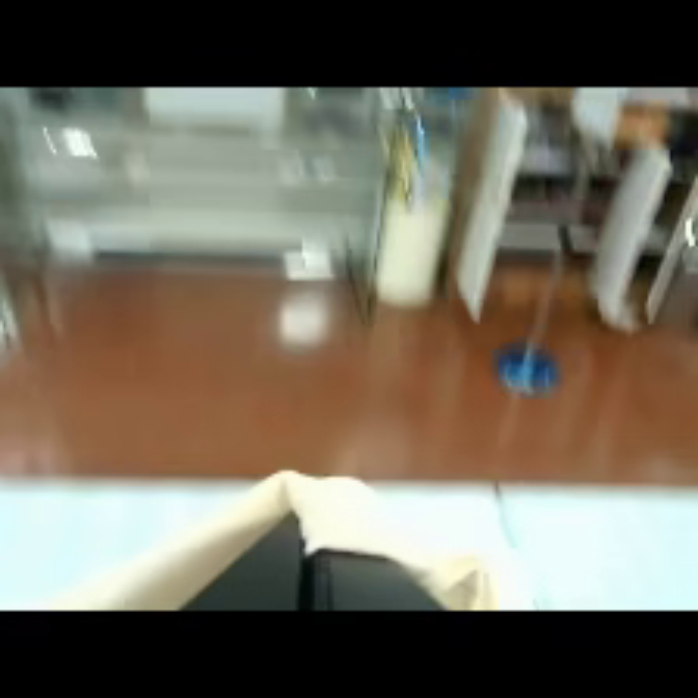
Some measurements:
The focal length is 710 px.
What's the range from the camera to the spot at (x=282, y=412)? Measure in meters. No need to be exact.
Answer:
Approx. 2.09 meters.
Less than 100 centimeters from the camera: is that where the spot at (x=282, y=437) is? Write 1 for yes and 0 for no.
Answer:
0
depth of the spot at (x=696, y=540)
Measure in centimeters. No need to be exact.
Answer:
Approx. 93 centimeters.
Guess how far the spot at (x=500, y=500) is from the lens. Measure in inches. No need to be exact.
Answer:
Approx. 38 inches.
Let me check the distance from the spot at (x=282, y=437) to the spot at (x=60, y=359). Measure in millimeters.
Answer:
Approx. 754 millimeters.
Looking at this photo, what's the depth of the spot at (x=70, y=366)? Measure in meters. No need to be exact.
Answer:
Approx. 2.18 meters.
